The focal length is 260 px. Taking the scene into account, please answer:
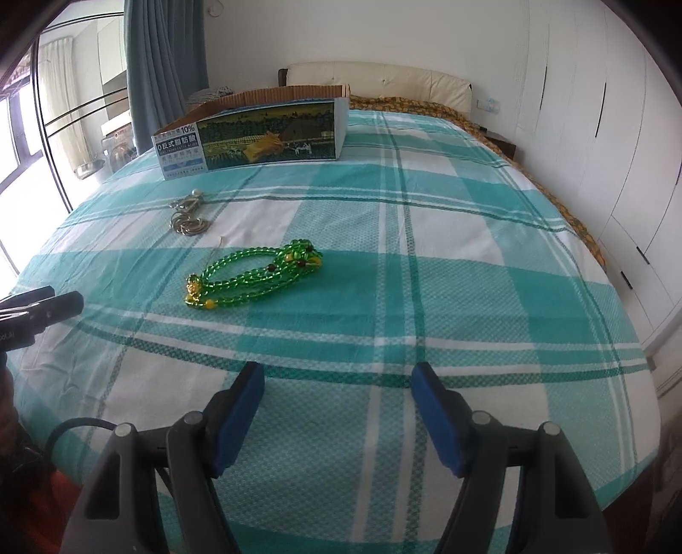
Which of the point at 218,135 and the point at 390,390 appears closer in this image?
the point at 390,390

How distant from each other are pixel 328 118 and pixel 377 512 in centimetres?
35.7

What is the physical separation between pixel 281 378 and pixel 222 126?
31.9 centimetres

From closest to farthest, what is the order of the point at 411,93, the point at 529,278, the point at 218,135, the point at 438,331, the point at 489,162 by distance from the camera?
1. the point at 438,331
2. the point at 529,278
3. the point at 218,135
4. the point at 489,162
5. the point at 411,93

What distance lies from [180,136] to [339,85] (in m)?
0.292

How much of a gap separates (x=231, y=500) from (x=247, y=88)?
2.881 m

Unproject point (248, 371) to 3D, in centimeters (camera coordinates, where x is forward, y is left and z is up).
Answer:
(10.2, 3.7, -3.2)

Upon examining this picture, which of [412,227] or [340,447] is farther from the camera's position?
[412,227]

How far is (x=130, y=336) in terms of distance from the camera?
0.442ft

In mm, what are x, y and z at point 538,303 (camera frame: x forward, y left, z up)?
(147, -146, -6)

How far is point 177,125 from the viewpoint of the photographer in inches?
12.68

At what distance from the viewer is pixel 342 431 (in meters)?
0.104

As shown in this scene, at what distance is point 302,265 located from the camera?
0.512 ft

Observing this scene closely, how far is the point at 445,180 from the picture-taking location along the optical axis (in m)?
0.276

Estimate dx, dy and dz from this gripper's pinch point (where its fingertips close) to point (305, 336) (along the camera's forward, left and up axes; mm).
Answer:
(9, 17, 14)

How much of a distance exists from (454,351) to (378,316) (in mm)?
47

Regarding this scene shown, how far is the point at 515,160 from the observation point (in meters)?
1.970

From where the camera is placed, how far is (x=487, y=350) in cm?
12.8

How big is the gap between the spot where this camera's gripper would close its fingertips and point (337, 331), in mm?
20

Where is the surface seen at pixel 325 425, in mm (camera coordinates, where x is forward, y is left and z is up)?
(106, 5, -58)

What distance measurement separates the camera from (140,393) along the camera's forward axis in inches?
4.31

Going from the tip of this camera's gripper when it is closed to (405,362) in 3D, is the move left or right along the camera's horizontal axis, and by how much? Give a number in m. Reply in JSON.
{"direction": "right", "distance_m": 0.034}

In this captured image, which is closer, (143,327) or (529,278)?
(143,327)

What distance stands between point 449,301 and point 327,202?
145 mm

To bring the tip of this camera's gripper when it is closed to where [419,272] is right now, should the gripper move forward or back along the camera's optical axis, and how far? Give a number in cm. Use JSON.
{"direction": "forward", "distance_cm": 4.1}

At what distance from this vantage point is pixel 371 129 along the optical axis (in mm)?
437

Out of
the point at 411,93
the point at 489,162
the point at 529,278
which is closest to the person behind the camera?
the point at 529,278
